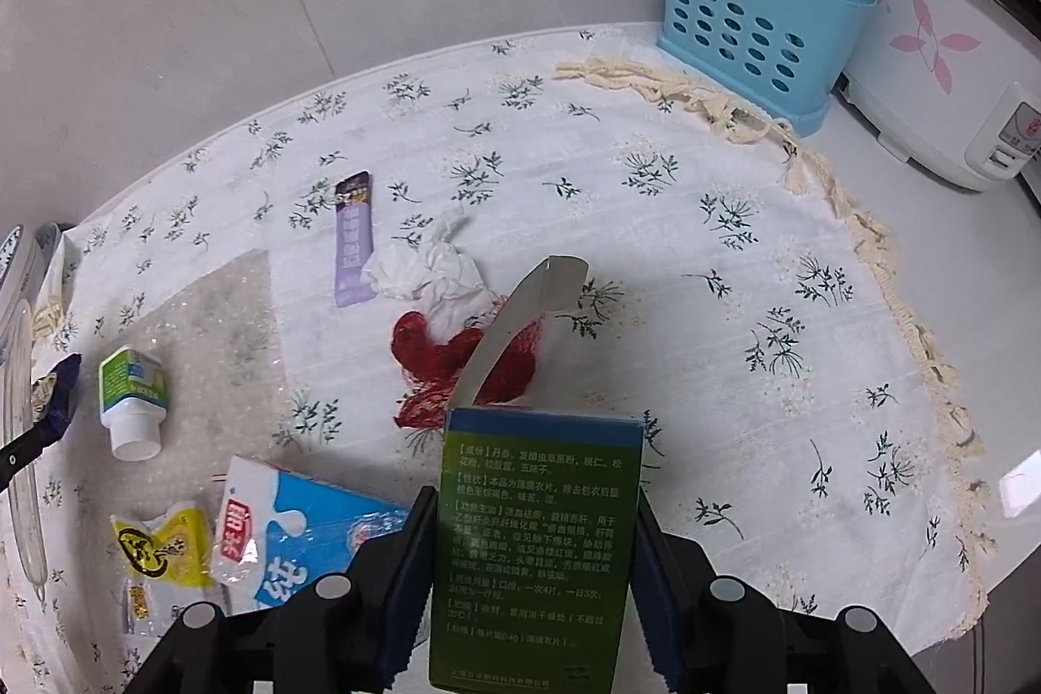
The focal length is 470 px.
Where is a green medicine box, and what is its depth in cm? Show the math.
Location: (534, 549)
Opposite edges: (440, 471), (639, 487)
Apparent size = sqrt((639 - 440)**2 + (487 - 471)**2) = 200 px
True size ~ 4.5 cm
Depth = focal length * true size / apparent size = 470 * 4.5 / 200 = 10.6 cm
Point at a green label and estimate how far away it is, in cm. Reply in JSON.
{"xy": [132, 406], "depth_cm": 21.0}
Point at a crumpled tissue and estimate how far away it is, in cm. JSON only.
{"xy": [434, 269], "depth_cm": 24.3}
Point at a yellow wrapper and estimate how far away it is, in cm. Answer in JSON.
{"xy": [164, 549], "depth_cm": 20.5}
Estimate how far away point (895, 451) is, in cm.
20.8
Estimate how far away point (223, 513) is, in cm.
18.2
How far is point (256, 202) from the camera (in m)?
0.30
